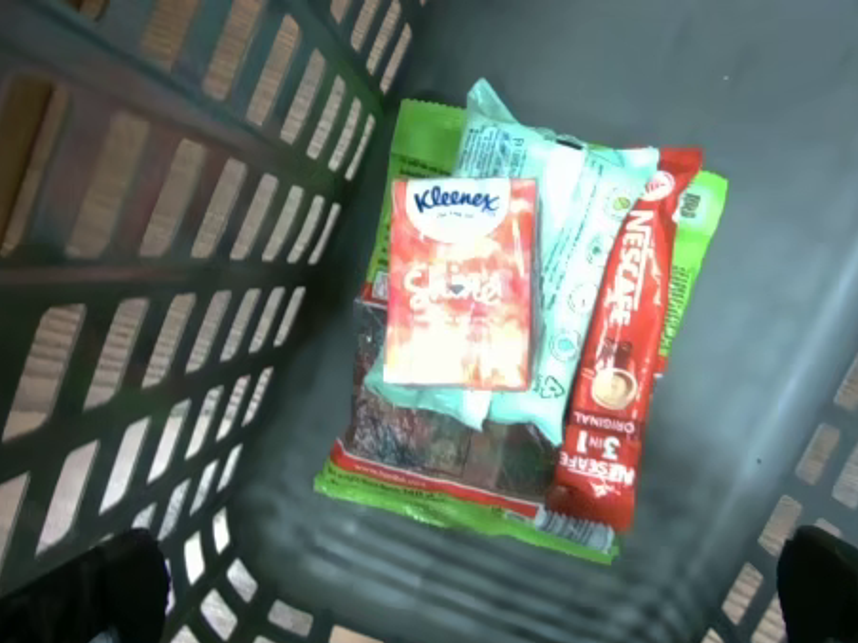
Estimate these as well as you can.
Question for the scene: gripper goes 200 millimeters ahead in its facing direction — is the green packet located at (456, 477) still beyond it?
no
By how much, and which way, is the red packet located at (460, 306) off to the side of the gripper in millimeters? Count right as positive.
-5
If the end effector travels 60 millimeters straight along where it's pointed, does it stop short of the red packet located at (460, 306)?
yes
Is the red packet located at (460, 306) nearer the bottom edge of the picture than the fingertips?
no
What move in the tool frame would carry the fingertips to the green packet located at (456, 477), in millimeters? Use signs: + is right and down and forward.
(-8, 92, 137)
